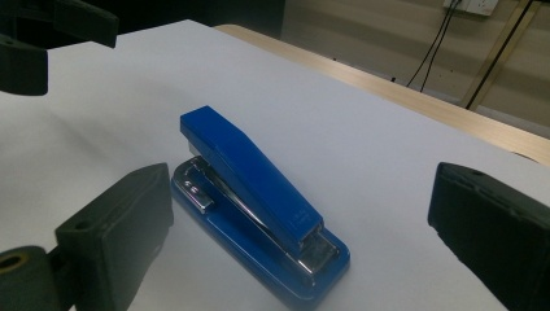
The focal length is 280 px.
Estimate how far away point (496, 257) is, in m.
0.068
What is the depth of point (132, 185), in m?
0.072
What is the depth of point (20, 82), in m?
0.124
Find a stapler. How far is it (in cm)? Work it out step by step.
Pixel: (235, 193)
Edge pixels: (189, 144), (329, 290)
Span in the image = √((329 − 189)² + (290 − 144)²) = 202 px
Physical span ≈ 13.0 cm
Distance from the camera = focal length × physical span ÷ span in the image = 280 × 13.0 ÷ 202 = 18.0 cm
